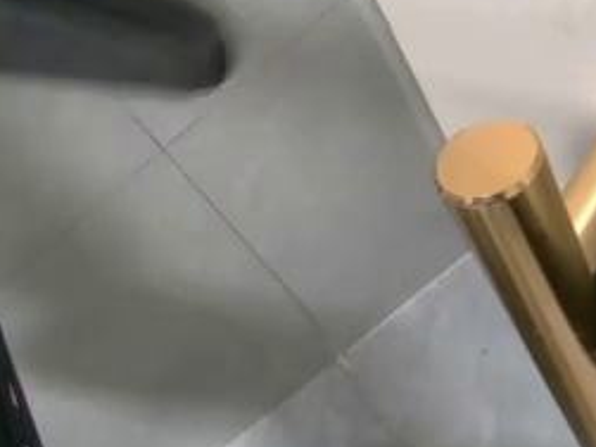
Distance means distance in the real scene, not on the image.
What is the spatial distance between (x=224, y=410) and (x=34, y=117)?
0.444 m

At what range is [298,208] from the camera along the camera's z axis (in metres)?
0.749

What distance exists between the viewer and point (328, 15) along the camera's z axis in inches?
25.23

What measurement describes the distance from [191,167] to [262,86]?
3.67 inches

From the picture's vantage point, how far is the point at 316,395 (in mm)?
930

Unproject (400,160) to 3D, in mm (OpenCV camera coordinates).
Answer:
(97, -60, 764)

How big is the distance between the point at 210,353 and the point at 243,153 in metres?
0.250

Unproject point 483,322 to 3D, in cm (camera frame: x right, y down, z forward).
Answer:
(20.3, 11.0, 87.8)

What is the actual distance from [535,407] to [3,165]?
0.569 m

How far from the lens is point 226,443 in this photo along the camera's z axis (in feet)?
3.089

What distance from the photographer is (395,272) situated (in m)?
0.854

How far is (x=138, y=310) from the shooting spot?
752mm

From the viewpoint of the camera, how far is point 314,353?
889mm

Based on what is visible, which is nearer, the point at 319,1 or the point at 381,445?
the point at 319,1

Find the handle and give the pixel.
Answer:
(571, 326)

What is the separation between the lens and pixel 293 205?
0.744 m
